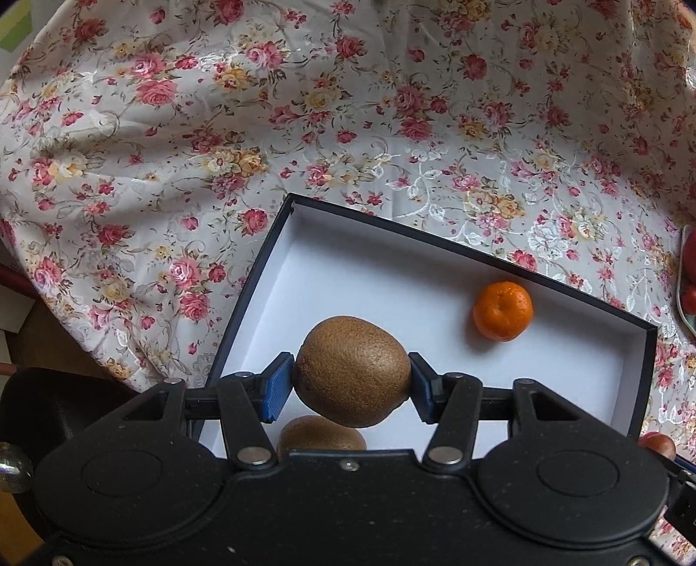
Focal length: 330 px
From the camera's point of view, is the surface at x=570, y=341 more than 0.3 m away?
nope
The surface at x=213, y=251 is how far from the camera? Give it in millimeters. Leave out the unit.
260
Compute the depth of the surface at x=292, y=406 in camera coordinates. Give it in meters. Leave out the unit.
0.220
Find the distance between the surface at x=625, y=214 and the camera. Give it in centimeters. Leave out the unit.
25.6
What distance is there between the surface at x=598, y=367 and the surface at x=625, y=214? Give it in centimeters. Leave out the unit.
18.0
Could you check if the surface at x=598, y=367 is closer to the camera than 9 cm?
nope
